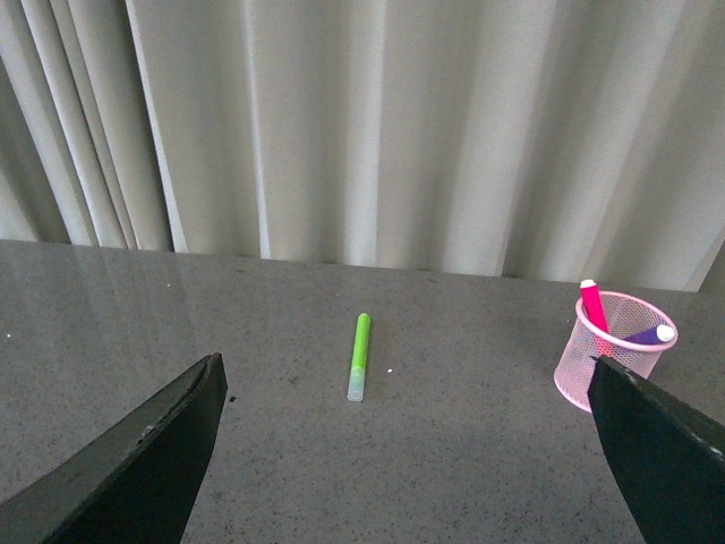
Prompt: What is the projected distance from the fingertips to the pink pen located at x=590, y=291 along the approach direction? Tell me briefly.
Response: Close to 29.2 centimeters.

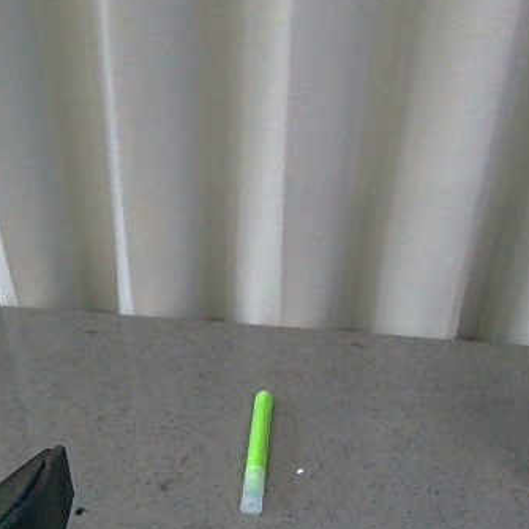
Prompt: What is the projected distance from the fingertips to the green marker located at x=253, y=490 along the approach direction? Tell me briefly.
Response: Close to 26.9 centimeters.

